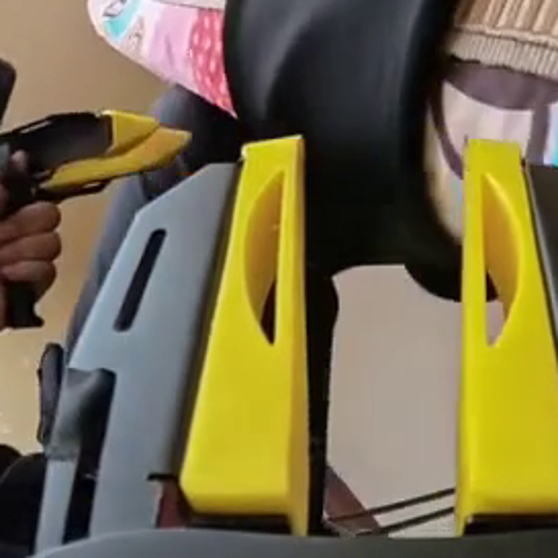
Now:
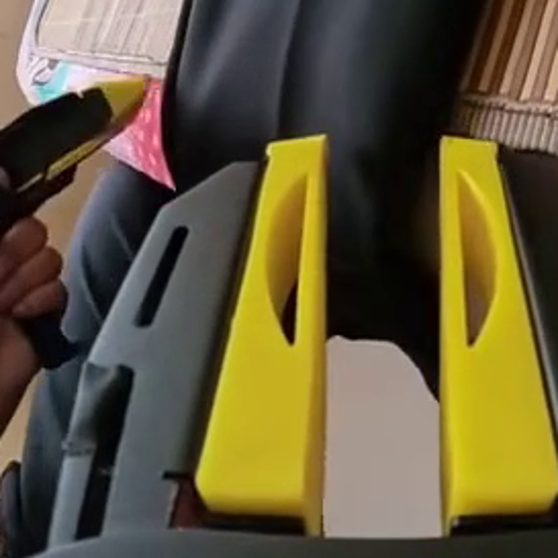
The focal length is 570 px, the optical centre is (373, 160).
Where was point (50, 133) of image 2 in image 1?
moved
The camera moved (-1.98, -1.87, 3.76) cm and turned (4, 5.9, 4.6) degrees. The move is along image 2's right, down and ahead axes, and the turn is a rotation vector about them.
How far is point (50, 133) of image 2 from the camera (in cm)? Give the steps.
Match in image 1: it moved, so can't triangulate
Depth by eye ≈ 26.3 cm
